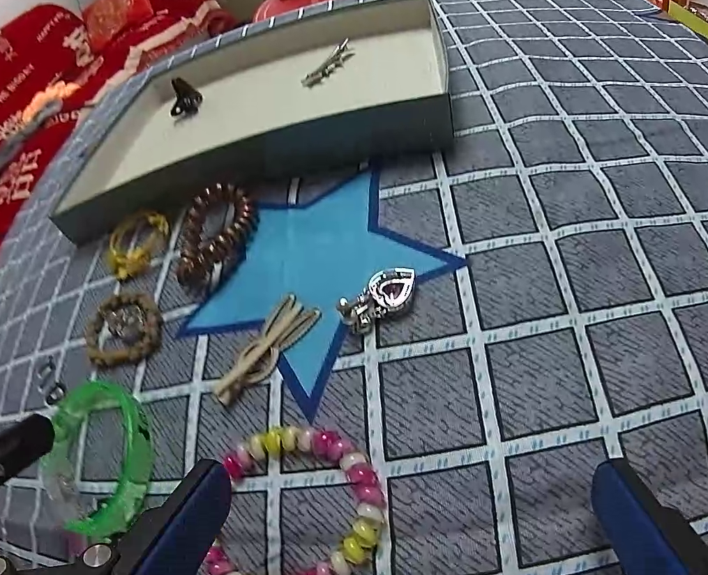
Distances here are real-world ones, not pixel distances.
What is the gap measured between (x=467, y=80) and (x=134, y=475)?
296 millimetres

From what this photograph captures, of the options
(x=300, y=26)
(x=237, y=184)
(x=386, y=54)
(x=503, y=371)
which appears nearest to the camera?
(x=503, y=371)

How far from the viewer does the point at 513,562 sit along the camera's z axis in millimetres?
103

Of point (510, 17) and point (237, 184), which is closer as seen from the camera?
point (237, 184)

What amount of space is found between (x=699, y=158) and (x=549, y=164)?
0.312ft

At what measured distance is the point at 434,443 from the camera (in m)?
0.13

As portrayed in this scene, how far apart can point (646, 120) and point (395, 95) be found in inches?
6.30

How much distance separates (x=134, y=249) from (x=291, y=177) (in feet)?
0.37

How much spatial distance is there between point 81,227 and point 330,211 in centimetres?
20.2

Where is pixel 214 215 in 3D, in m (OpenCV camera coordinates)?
(-0.083, -0.044, 0.245)

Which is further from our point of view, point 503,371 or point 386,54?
point 386,54

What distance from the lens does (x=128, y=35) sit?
4.899 ft

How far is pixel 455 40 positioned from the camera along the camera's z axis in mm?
309

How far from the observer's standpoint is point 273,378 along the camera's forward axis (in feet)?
0.55

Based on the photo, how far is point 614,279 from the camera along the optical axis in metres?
0.15

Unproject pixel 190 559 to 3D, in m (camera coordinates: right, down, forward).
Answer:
(-0.041, 0.061, 0.081)

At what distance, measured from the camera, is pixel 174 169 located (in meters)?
0.23

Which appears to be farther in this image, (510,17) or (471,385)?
(510,17)

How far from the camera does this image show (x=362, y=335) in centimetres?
16.7

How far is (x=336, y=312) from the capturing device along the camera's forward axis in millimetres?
178

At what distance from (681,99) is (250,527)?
34.4cm

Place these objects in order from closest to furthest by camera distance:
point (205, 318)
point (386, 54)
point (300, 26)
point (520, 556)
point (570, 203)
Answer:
point (520, 556) → point (570, 203) → point (205, 318) → point (386, 54) → point (300, 26)

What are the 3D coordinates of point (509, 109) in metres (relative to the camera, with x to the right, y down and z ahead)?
(0.089, -0.110, 0.230)
